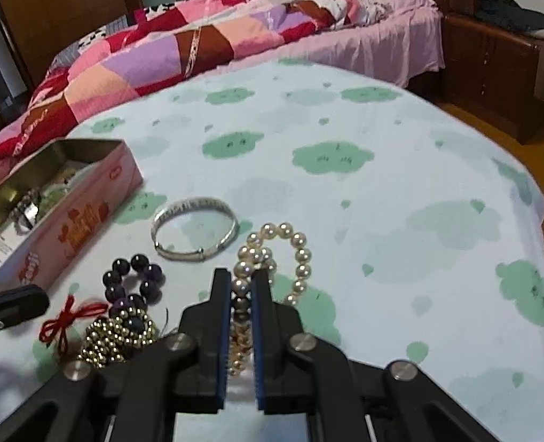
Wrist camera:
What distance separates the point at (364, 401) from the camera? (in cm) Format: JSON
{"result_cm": 6.8}
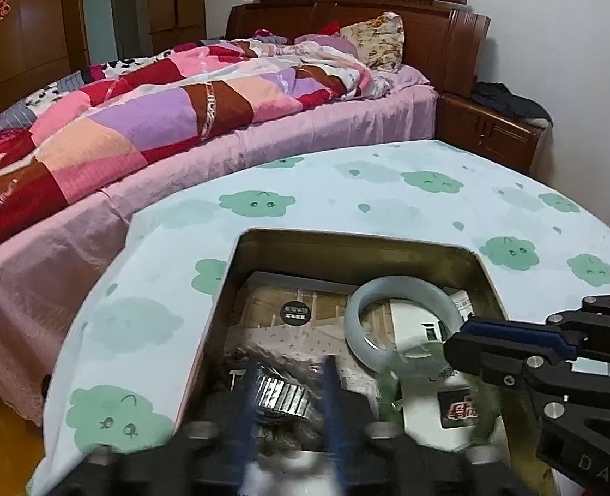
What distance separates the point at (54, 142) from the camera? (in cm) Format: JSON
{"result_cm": 60.6}
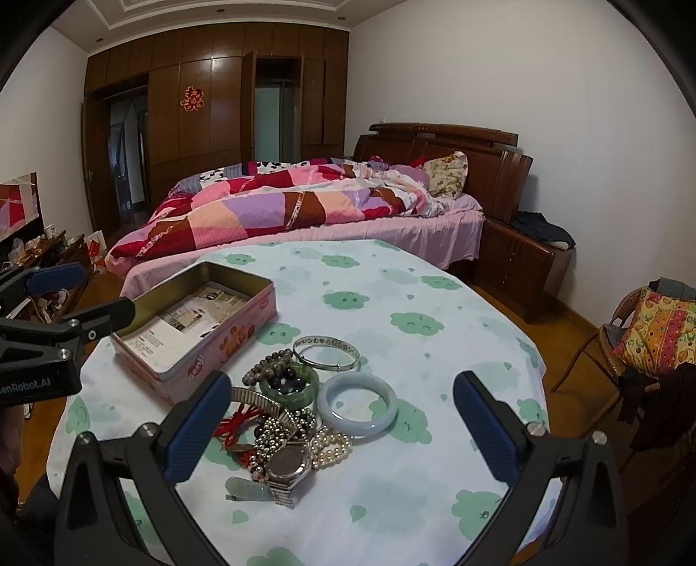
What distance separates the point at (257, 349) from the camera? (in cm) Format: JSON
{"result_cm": 29.8}
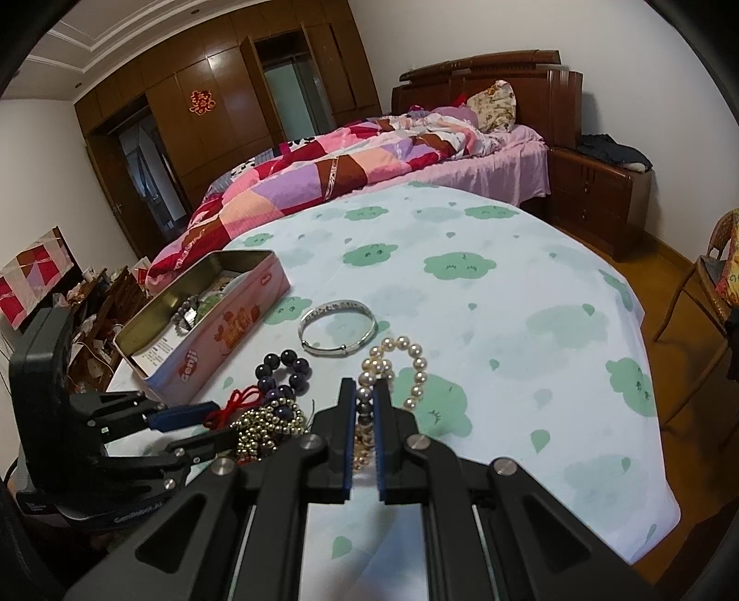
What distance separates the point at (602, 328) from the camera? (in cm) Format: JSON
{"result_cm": 15.1}
